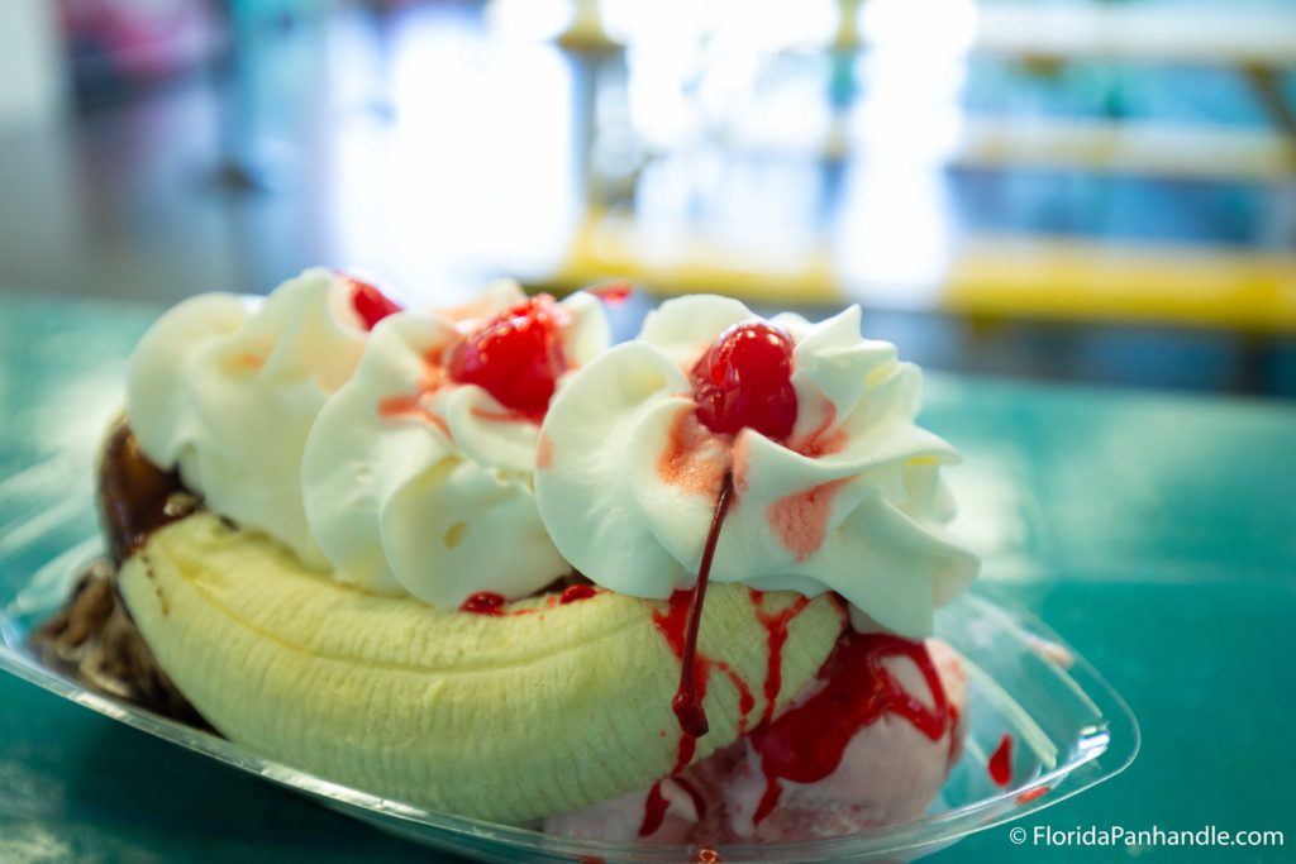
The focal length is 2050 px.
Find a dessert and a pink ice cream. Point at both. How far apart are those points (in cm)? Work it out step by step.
Dessert: pixel (544, 555), depth ≈ 37.4 cm
Pink ice cream: pixel (813, 760), depth ≈ 35.4 cm
Gap in the image plane ≈ 5.8 cm
Depth gap = 37.4 − 35.4 = 2.0 cm
Distance = √(gap in the image plane² + depth gap²) = √(5.8² + 2.0²) = 6.1 cm
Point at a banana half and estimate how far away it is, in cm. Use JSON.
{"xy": [444, 673], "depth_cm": 36.0}
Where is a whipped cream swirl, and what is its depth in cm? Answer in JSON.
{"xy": [785, 491], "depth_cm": 34.8}
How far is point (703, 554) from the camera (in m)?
0.346
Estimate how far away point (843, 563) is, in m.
0.353
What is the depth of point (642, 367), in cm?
37.2
